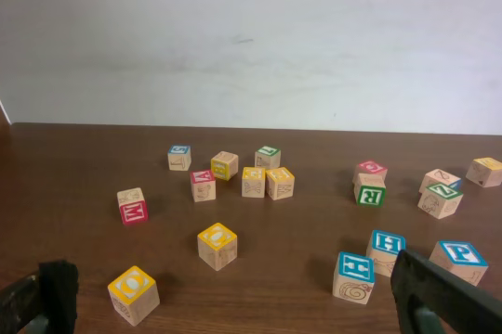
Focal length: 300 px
gripper-frame vertical shift to the yellow block: Down: 13.4 centimeters.
fingertip-to-yellow block lateral offset: Left: 7.6 centimeters.
forward gap from the jaw tips along the gripper's pointing direction to the yellow block: 10.8 centimeters.
